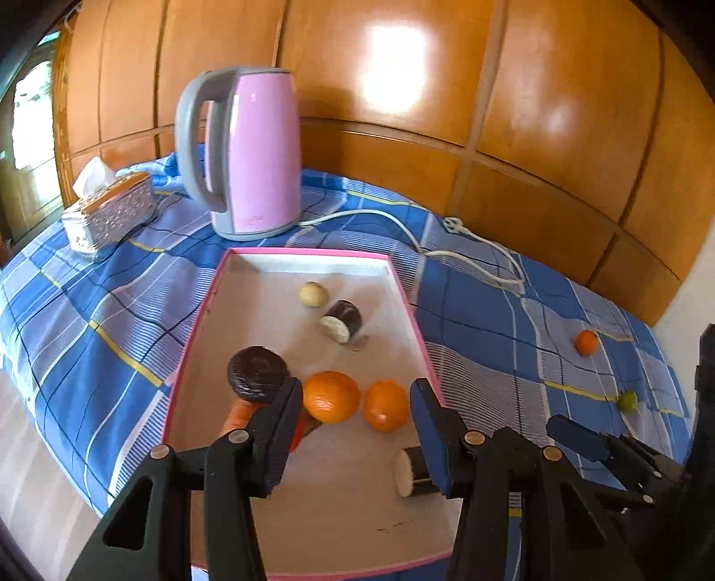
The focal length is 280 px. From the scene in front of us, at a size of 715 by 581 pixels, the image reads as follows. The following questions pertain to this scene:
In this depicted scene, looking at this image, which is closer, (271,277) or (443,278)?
(271,277)

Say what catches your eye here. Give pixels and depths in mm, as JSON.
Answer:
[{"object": "pink-rimmed tray", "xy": [413, 330], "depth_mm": 237}, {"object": "small pale fruit", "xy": [312, 294], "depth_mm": 264}, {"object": "dark cut chunk", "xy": [341, 318], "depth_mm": 232}, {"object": "pink kettle", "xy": [250, 151], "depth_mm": 278}]

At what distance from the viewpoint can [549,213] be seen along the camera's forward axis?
420 millimetres

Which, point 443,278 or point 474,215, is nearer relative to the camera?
point 443,278

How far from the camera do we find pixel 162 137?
1.599ft

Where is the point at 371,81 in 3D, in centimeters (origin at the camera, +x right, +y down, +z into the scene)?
(2.9, -40.6, 35.9)

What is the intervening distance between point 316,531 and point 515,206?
1.861 feet

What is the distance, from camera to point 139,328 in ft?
0.712

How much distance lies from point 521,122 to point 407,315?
1.395 feet

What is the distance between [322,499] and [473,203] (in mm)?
520

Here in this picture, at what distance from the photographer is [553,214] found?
16.44 inches

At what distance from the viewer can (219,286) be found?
0.254m

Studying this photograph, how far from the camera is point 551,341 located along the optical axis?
303 millimetres

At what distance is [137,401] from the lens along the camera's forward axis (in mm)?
163

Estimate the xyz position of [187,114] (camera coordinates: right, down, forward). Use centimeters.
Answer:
(-17.6, -20.5, 19.1)

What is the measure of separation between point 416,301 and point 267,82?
1.074 ft

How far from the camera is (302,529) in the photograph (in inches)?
5.07

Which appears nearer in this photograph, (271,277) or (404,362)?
(404,362)
